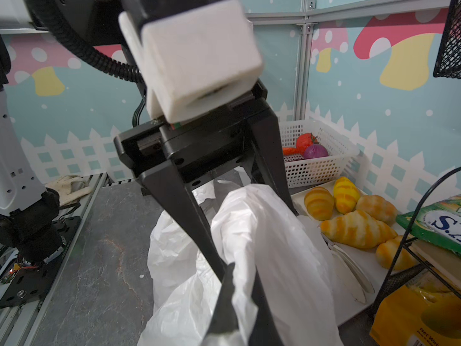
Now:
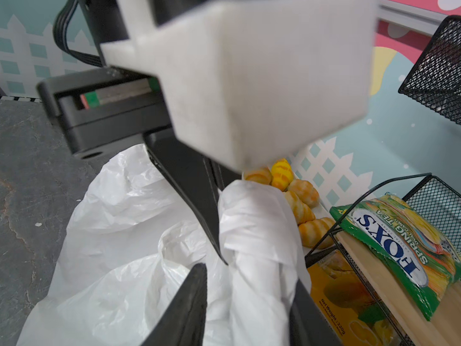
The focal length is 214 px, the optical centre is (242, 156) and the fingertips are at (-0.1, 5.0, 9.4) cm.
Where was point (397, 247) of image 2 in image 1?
out of view
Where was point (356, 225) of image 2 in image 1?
[432, 230]
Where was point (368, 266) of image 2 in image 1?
out of view
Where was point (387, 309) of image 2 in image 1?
out of view
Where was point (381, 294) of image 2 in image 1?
out of view
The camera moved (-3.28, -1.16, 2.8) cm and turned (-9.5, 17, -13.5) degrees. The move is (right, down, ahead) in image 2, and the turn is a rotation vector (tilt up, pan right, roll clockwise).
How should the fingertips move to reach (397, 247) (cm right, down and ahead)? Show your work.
Match in image 1: out of view, so can't triangulate
Depth by eye: about 25.3 cm
Right of the camera: about 18.3 cm
Down from the camera: about 10.2 cm
From the fingertips = (right, down, depth) - fingertips = (18.3, 10.2, 25.3) - (-0.1, 5.0, 9.4) = (18.4, 5.2, 15.9) cm
Between the fingers? no
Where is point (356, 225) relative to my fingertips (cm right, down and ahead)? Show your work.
Match in image 1: (432, 230)
Lens distortion: small
With the camera's turn undone = (432, 230) rotated by (9.5, -17, 13.5) degrees = (322, 210)
Shift in x = 322 - 356 = -34 px
Pixels from centre = 322 - 242 = 80 px
Depth = (focal length * move right - pixels from centre * move ahead) / shift = (214 * (-3.28) - 80 * 2.8) / (-34) = (-701.92 - 224) / (-34) = -925.92 / (-34) = 27.2 cm
Right of the camera: about 14.6 cm
Down from the camera: about 8.3 cm
From the fingertips = (right, down, depth) - fingertips = (14.6, 8.3, 27.2) - (-0.1, 5.0, 9.4) = (14.7, 3.3, 17.8) cm
Between the fingers? no
